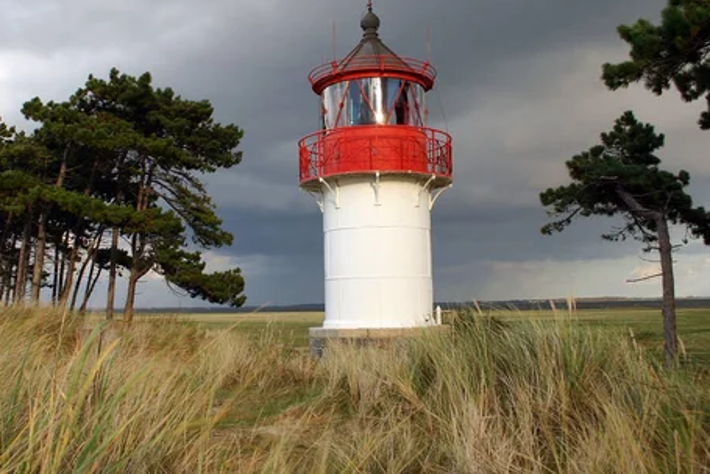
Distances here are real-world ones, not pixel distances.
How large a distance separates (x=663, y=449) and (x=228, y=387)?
6.79m

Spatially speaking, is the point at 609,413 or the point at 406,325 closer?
the point at 609,413

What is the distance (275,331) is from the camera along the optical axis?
15292 mm

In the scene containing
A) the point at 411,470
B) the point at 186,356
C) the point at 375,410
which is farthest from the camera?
the point at 186,356

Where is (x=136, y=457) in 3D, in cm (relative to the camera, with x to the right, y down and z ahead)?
(-123, 124, 368)

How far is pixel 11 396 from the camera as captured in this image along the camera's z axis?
3772 mm

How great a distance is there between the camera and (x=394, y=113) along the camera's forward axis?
1590 centimetres

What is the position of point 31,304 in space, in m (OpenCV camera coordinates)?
(-6.73, 1.42, 13.43)

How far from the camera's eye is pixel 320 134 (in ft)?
53.8

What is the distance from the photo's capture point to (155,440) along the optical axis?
3.79 m

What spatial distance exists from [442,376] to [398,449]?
5.20 ft

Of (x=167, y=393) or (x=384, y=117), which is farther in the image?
(x=384, y=117)

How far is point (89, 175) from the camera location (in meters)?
29.2

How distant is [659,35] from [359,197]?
7714 mm

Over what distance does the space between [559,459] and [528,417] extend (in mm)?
718

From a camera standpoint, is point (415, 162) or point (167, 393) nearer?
point (167, 393)

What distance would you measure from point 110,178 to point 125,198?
119cm

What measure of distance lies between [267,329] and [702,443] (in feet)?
32.2

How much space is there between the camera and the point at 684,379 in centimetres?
588

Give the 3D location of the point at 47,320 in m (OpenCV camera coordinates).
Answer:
(-5.23, 1.42, 10.98)

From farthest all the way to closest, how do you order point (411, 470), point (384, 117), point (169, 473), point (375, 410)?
point (384, 117) → point (375, 410) → point (411, 470) → point (169, 473)

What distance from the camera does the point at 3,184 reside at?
81.6 ft

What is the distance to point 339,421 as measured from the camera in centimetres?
729
